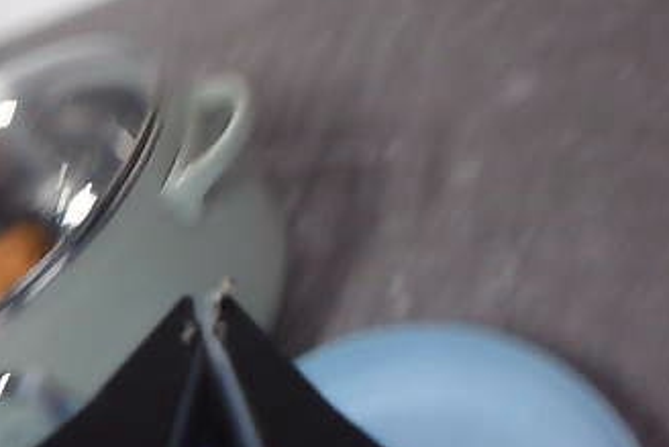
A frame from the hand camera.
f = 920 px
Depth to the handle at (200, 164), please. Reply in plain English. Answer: Maybe 0.393 meters.
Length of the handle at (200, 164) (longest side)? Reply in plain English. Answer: About 0.074 meters.
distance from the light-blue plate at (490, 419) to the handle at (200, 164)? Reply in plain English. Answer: 0.155 meters or so.
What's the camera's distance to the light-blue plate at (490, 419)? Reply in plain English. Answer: Estimated at 0.364 meters.
